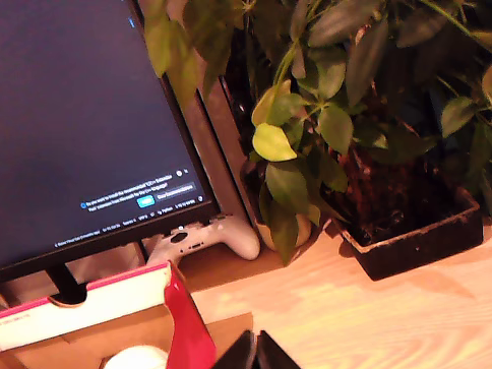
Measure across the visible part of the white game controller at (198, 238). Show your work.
Real size ≈ 13.5 cm
Edges: (158, 241), (256, 236)
Size in pixels = √((256 - 158)² + (241 - 236)²) = 98 px
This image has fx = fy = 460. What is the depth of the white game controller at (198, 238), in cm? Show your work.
Depth = focal length · real size / size in pixels = 460 · 13.5 / 98 = 63.4 cm
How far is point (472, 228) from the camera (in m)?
0.44
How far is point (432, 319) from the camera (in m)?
0.39
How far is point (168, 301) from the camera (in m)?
0.39
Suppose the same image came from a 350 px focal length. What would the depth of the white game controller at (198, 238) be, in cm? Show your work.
Depth = focal length · real size / size in pixels = 350 · 13.5 / 98 = 48.2 cm
